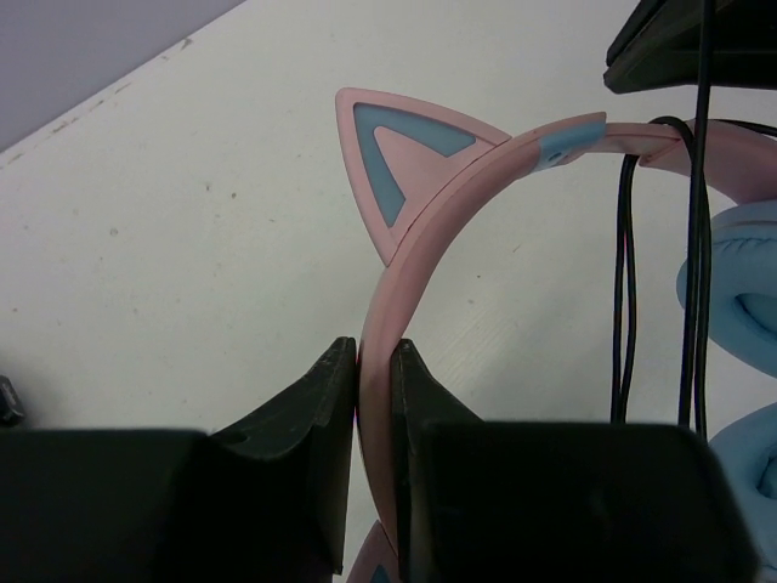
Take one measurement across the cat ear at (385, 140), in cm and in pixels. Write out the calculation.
True size ≈ 3.9 cm
Endpoints: (338, 94), (438, 191)
Size in the image = √((438 - 338)² + (191 - 94)²) = 139 px
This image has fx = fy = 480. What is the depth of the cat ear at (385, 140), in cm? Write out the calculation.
Distance = focal length × true size / size in the image = 480 × 3.9 / 139 = 13.5 cm
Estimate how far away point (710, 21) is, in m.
0.132
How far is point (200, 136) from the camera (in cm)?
45.5
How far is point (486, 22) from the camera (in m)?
0.508
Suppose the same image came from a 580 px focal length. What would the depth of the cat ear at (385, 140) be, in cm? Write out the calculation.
Distance = focal length × true size / size in the image = 580 × 3.9 / 139 = 16.3 cm
